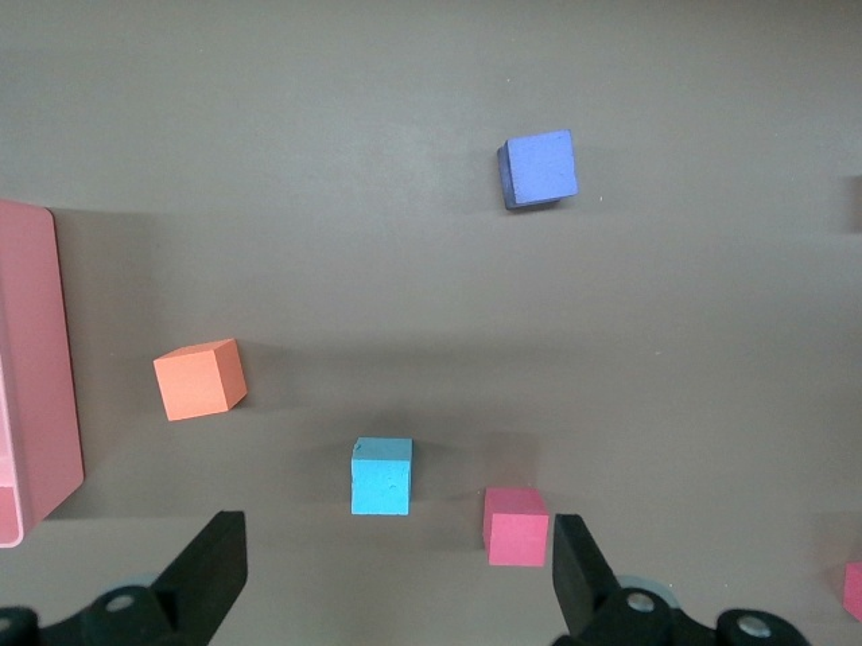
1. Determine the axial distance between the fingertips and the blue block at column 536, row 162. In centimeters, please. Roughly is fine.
33 cm
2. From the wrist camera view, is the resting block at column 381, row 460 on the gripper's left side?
Yes
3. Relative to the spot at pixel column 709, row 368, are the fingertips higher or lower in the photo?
Lower
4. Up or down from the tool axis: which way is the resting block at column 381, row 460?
Down
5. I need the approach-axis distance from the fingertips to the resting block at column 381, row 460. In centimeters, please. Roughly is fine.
34 cm
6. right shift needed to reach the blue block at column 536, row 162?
Yes
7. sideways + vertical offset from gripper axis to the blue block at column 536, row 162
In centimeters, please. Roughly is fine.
10 cm to the right and 19 cm up
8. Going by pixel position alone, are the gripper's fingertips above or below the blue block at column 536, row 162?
Below
